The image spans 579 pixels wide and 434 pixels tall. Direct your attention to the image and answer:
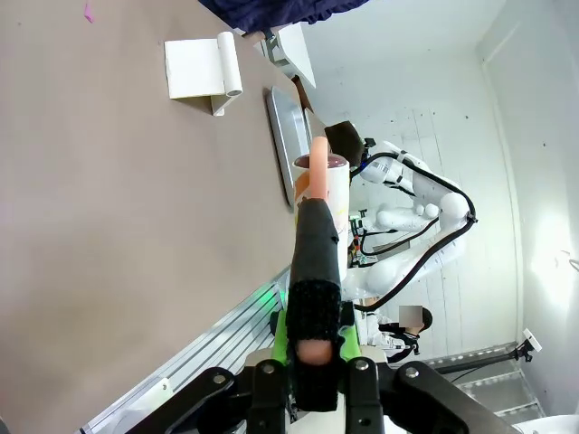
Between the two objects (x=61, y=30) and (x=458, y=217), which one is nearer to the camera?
(x=61, y=30)

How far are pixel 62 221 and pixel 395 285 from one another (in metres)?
0.901

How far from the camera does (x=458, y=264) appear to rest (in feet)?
11.906

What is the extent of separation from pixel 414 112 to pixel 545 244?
2.127 metres

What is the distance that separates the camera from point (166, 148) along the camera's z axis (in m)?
0.419

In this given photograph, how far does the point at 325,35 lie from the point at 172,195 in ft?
11.045

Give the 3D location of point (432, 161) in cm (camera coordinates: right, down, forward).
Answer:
(170.0, -71.9, 360.8)

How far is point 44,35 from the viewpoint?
22.5 centimetres

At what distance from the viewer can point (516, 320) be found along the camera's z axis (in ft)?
11.067

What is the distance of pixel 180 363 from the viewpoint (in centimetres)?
54.3

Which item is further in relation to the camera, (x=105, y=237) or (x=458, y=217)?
(x=458, y=217)

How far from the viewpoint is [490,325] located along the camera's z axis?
3.526m

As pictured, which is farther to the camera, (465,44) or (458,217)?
(465,44)

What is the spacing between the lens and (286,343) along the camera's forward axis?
0.379ft

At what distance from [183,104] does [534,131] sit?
10.465ft

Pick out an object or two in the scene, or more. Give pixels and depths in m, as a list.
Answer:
- roller (230,64): 0.458 m

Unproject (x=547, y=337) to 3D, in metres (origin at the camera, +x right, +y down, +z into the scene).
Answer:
(2.691, 1.210, 2.504)

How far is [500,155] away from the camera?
3.255m
